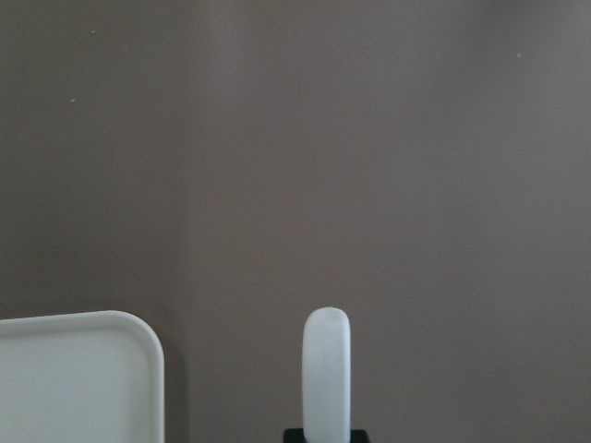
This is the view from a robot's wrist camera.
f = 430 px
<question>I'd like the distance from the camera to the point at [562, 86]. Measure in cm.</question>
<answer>36.2</answer>
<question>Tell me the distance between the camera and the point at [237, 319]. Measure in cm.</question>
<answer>28.4</answer>
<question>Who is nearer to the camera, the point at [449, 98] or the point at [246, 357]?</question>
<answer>point at [246, 357]</answer>
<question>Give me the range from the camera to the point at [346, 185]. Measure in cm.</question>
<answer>31.7</answer>
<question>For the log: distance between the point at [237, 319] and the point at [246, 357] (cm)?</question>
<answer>2.5</answer>
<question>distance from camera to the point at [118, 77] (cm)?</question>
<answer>31.7</answer>
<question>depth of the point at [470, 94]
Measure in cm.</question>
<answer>34.9</answer>
